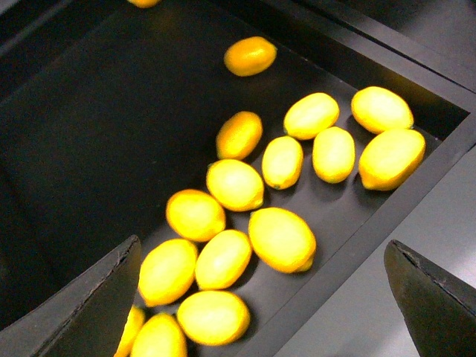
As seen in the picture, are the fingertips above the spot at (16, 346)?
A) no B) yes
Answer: B) yes
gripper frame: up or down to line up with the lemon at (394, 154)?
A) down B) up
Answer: A) down
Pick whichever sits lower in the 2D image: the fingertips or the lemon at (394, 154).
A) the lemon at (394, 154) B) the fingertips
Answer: B) the fingertips
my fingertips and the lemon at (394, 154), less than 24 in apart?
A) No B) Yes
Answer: B) Yes
